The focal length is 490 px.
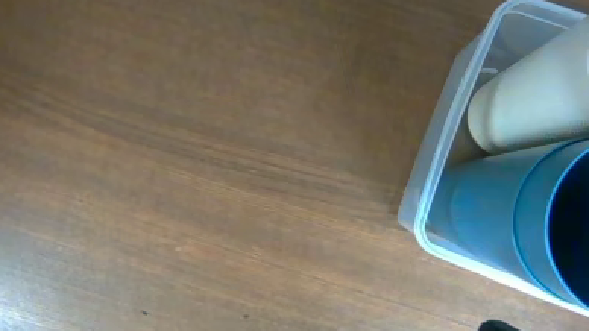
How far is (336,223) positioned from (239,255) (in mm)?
90

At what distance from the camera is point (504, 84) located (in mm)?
366

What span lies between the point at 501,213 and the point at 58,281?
36.4cm

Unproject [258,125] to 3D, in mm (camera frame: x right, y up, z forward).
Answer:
(-33, 36, 437)

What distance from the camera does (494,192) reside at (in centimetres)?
30.2

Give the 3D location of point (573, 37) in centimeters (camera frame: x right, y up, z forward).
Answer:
(15.1, 7.0, 28.8)

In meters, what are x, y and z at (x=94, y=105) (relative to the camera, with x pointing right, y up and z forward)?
(-0.181, 0.055, 0.430)

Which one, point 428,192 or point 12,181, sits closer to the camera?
point 428,192

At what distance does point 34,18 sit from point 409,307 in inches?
16.73

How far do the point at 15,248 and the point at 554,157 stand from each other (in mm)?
424

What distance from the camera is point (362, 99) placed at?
1.452 ft

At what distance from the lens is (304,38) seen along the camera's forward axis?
442 millimetres

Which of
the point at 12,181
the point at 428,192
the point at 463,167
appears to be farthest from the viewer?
the point at 12,181

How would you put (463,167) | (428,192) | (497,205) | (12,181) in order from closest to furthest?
(497,205)
(428,192)
(463,167)
(12,181)

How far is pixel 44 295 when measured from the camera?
0.423 m

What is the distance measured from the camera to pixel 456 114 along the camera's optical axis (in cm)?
34.7

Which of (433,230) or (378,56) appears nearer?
(433,230)

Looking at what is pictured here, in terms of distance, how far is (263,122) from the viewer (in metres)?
0.437

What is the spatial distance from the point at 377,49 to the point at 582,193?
19.6 centimetres

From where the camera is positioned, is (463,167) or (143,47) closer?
(463,167)

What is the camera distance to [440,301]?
1.445ft

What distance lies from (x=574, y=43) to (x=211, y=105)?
272 millimetres

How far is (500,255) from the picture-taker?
293 millimetres
